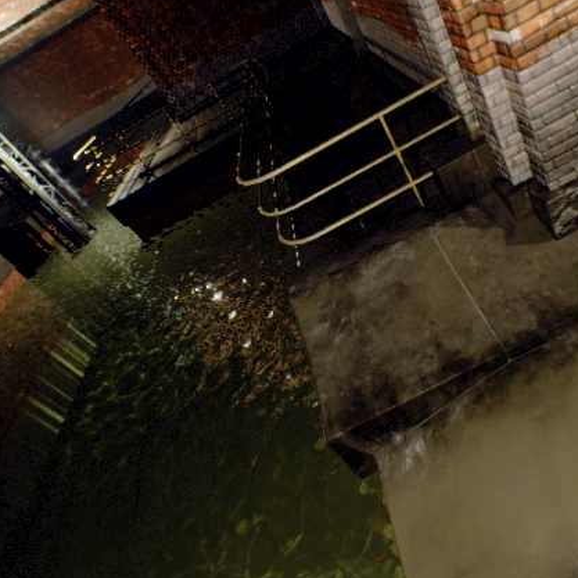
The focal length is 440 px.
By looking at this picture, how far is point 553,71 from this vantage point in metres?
2.59

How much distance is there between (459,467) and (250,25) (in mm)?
11936

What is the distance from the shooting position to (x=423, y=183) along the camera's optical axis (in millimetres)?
4447

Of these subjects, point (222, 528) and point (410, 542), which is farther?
point (222, 528)

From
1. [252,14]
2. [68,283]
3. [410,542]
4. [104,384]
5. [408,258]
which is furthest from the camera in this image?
[68,283]

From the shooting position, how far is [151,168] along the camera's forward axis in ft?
40.0

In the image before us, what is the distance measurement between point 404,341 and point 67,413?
44.3ft

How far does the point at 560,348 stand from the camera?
2.93m

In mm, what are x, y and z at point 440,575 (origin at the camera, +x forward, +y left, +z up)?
(2780, -923, -1678)

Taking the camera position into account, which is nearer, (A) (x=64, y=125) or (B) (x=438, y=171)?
(B) (x=438, y=171)

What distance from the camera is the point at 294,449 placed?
10267mm

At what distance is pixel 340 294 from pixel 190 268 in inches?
384

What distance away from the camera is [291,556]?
8.65 metres

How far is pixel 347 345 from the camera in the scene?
3831 millimetres

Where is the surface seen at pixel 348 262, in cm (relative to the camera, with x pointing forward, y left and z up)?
(413, -58, 26)

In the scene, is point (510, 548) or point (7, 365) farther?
point (7, 365)

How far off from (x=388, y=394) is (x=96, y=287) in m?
16.7

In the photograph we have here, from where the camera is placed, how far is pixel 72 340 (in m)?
15.9

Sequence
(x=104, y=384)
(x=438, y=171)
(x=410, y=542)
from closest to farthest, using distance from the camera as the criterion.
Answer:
(x=410, y=542)
(x=438, y=171)
(x=104, y=384)

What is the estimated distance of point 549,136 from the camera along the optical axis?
113 inches

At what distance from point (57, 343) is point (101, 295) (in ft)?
10.3

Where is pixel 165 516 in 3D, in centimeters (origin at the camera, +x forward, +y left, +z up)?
(1121, 261, -496)

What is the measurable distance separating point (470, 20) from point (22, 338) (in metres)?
14.9
